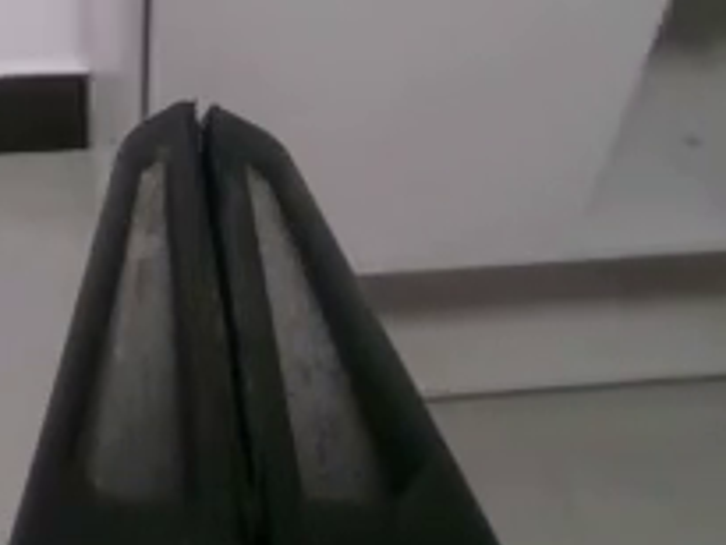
Between point column 621, row 245 and point column 196, row 5, the lens is nearest to point column 196, row 5.
Between point column 331, row 47 and point column 575, row 281, the lens is nearest to point column 331, row 47.
The picture puts point column 532, row 532 at a depth of 80.0 cm.
